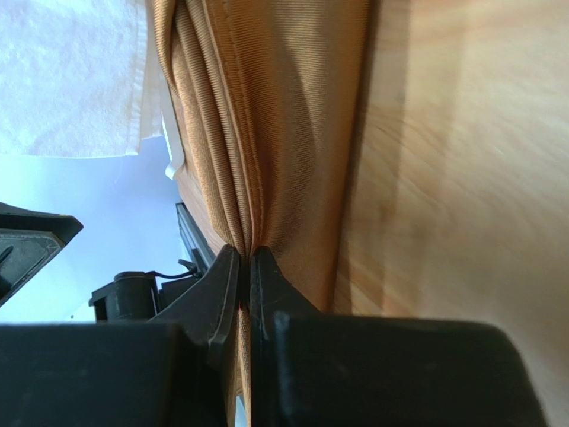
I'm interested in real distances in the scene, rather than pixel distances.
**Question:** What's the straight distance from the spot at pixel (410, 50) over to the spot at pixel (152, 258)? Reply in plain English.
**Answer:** A straight line from the spot at pixel (410, 50) to the spot at pixel (152, 258) would be 0.813 m long.

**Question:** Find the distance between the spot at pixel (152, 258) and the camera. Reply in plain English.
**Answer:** The camera is separated from the spot at pixel (152, 258) by 0.838 m.

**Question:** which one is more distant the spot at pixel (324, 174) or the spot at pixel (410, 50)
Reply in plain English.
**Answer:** Depth comparison of the spot at pixel (324, 174) and the spot at pixel (410, 50): the farther is the spot at pixel (324, 174).

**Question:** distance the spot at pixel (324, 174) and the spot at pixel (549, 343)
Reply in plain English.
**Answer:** The real-world distance between the spot at pixel (324, 174) and the spot at pixel (549, 343) is approximately 0.080 m.

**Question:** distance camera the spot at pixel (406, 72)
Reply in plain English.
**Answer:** In camera coordinates, the spot at pixel (406, 72) has a depth of 0.115 m.

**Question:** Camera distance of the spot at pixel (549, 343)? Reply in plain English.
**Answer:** The spot at pixel (549, 343) has a depth from the camera of 0.091 m.

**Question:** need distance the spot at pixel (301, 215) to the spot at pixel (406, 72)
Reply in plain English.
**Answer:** distance from the spot at pixel (301, 215) to the spot at pixel (406, 72) is roughly 0.060 m

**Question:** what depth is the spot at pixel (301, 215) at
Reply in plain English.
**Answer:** The camera's distance to the spot at pixel (301, 215) comes out to 0.147 m.

